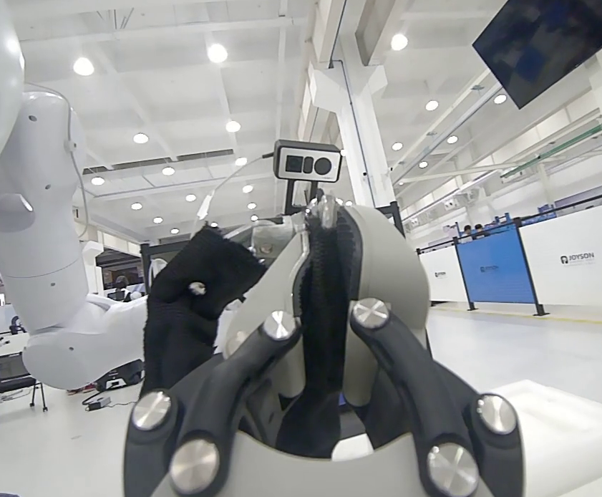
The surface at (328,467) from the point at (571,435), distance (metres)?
0.51 m.

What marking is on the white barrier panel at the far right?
It has a small dark logo with the word JOYSON.

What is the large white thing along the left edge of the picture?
A robot arm

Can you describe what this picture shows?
A gripper holds black fabric in a large, bright white hall, with a white robot arm on the left and blue and white barrier panels on the right.

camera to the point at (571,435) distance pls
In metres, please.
0.39 m.

